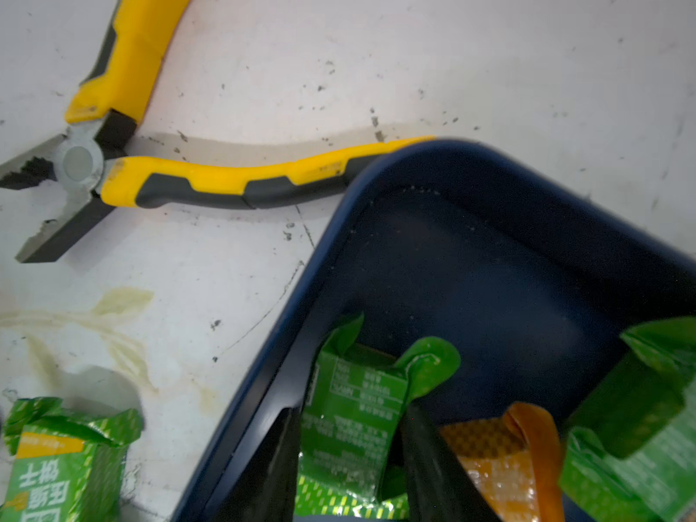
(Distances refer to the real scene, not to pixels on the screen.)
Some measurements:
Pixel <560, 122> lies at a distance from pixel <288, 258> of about 11.2 cm.
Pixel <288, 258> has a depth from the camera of 11.8 cm.
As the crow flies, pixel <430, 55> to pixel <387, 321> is 9.5 cm.
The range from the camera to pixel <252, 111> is 11.7 cm.
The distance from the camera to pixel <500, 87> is 10.7 cm.
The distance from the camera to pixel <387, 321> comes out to 11.3 cm.
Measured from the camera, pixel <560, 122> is 10.5 cm away.
